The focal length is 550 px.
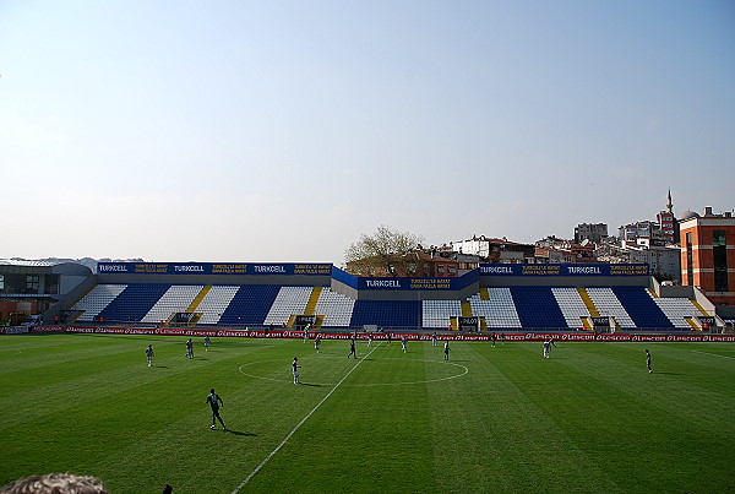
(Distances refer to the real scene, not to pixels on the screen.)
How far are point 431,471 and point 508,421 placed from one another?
7.05 metres

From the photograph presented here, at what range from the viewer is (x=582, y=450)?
1772 centimetres

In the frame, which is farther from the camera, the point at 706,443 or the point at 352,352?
the point at 352,352

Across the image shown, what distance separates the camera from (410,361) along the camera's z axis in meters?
41.4

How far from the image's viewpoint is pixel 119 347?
4950cm

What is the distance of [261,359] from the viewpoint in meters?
41.4

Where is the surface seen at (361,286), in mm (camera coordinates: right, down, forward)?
(-782, 5563, 77875)

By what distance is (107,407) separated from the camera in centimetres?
2358

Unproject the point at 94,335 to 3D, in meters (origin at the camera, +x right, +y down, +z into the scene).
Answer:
(-31.54, 10.21, 63.50)

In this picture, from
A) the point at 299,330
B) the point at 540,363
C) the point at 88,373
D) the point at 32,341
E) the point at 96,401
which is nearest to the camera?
the point at 96,401

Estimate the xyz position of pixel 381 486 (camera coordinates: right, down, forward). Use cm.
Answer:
(37, 629, 1445)

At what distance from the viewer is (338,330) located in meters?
68.4

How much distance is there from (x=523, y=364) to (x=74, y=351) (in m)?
36.1

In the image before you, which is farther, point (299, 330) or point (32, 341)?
point (299, 330)

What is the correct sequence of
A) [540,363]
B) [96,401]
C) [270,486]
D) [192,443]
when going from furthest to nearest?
[540,363] → [96,401] → [192,443] → [270,486]

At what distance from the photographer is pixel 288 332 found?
214 ft

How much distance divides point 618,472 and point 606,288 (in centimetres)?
6746

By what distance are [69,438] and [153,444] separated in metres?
3.18

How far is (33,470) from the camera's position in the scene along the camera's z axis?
50.6ft

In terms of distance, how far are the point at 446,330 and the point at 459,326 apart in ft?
7.34

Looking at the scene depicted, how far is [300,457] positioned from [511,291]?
218ft

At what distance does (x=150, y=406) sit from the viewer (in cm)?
2389

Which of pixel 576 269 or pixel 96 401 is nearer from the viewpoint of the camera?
pixel 96 401
